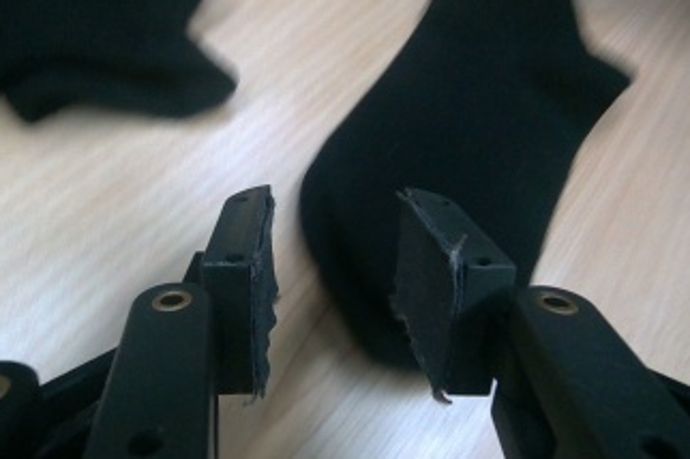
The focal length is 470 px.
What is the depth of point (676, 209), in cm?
17.9
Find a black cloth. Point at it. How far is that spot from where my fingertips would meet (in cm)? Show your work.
Where the fingertips would meet: at (333, 243), depth ≈ 11.4 cm
Black cloth: at (468, 125), depth ≈ 17.6 cm
Ahead = object depth - fingertip depth = 17.6 - 11.4 = 6.2 cm
Right of the fingertips ≈ 5.6 cm
Down from the fingertips ≈ -4.1 cm
Straight-line distance = √(ahead² + right² + down²) = √(6.2² + 5.6² + (-4.1)²) = 9.3 cm
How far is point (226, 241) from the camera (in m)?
0.08
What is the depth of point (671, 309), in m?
0.16
